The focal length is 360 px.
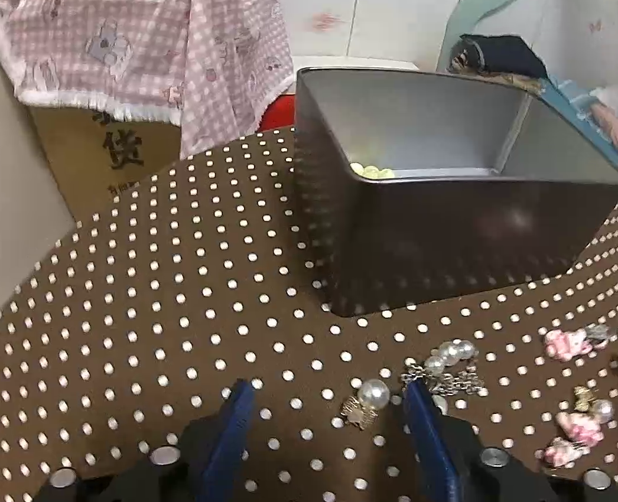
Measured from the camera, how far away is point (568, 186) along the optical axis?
0.112 metres

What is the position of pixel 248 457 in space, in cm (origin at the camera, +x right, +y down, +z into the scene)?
(-2.2, 6.9, 10.9)

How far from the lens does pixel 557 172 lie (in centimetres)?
17.1

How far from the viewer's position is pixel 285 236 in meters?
0.177

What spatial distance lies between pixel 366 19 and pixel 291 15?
10.93 inches

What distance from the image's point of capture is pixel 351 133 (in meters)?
0.189

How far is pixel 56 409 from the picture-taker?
11.2 cm

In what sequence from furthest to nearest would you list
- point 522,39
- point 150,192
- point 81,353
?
point 522,39 → point 150,192 → point 81,353

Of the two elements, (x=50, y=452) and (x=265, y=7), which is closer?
(x=50, y=452)

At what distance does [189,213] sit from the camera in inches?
7.38

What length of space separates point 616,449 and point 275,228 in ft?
0.652

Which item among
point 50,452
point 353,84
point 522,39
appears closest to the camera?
point 50,452

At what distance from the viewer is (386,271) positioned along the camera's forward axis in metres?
0.130

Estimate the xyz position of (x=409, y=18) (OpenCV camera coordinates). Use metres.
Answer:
(0.364, -0.920, 1.179)

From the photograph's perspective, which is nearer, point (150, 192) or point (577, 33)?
point (150, 192)

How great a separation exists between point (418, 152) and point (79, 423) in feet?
0.728

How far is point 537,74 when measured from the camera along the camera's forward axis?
105.5 cm

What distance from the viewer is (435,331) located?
14.4 cm

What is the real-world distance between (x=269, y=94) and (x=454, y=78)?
948 millimetres

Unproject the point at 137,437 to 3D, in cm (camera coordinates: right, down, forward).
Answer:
(-6.4, 6.5, 11.0)

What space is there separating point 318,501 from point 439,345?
79mm

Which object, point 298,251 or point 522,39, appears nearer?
point 298,251

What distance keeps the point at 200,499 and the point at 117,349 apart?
92 mm
